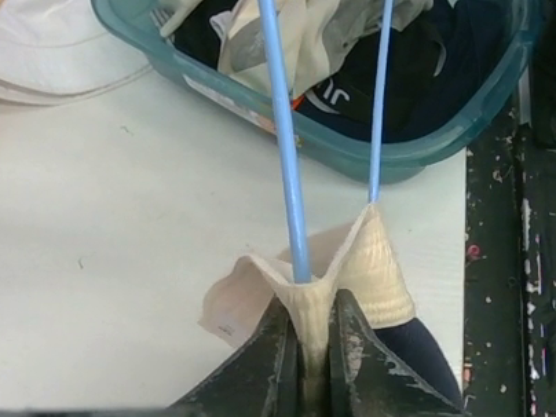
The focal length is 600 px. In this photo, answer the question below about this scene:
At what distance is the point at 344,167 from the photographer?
476 millimetres

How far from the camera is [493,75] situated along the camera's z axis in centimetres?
44.1

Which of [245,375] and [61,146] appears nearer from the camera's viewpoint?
[245,375]

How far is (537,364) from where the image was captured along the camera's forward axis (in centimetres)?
40.4

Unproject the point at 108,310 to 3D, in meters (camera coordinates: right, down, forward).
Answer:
(-0.131, 0.080, 0.473)

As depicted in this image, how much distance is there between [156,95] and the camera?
1.917 ft

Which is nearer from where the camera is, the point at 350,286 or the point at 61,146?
the point at 350,286

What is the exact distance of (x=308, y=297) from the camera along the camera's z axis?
4.93 inches

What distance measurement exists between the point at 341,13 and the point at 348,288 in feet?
1.15

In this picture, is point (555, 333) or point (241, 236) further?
point (241, 236)

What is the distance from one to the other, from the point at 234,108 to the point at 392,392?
44.8cm

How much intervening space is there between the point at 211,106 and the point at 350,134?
0.475ft

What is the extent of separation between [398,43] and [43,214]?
331 millimetres

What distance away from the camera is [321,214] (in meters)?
0.49

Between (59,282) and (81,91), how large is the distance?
7.79 inches

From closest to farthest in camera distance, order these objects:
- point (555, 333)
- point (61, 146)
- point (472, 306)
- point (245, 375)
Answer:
point (245, 375) → point (555, 333) → point (472, 306) → point (61, 146)

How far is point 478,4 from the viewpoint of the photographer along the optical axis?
1.680ft

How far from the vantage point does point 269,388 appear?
0.09 metres

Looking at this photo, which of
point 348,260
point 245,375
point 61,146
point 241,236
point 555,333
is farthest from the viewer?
point 61,146

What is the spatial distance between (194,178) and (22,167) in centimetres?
16.1

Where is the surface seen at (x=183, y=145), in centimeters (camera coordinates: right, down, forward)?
(-8.4, -5.7, 54.8)

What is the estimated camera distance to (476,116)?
0.42m

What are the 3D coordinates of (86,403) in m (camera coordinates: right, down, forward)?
(-0.138, 0.142, 0.436)
